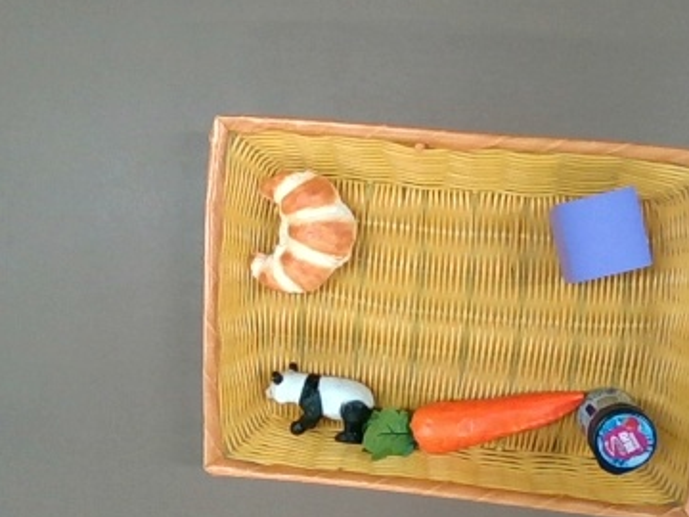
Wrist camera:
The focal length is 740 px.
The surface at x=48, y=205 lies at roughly 68 cm from the camera.
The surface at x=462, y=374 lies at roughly 62 cm from the camera.
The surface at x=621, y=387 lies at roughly 59 cm from the camera.
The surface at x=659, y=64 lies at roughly 60 cm from the camera.
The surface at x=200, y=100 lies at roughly 66 cm from the camera.
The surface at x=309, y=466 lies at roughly 59 cm from the camera.
